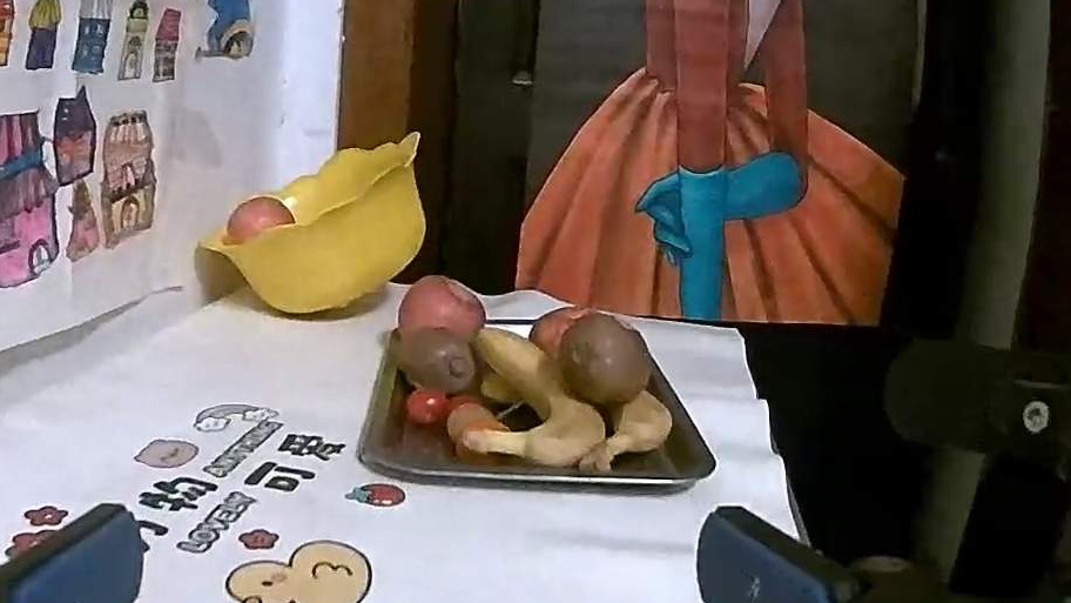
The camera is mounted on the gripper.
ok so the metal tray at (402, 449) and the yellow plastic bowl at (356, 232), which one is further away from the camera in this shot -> the yellow plastic bowl
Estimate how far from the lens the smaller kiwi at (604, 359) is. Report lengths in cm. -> approximately 50.2 cm
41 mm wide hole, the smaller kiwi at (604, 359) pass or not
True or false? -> false
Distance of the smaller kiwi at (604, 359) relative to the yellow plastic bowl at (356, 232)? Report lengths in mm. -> approximately 290 mm
